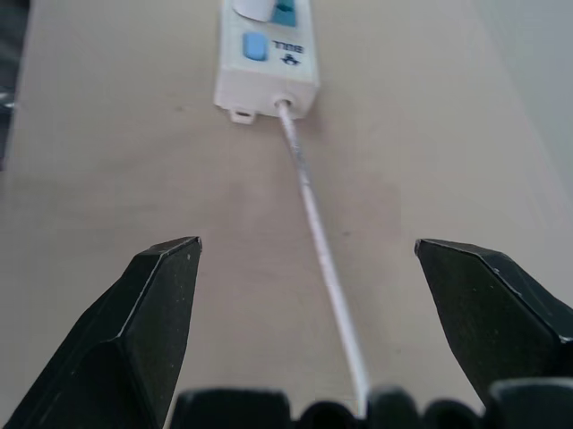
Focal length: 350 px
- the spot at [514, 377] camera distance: 66 millimetres
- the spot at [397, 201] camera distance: 242 millimetres
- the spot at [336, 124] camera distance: 257 millimetres
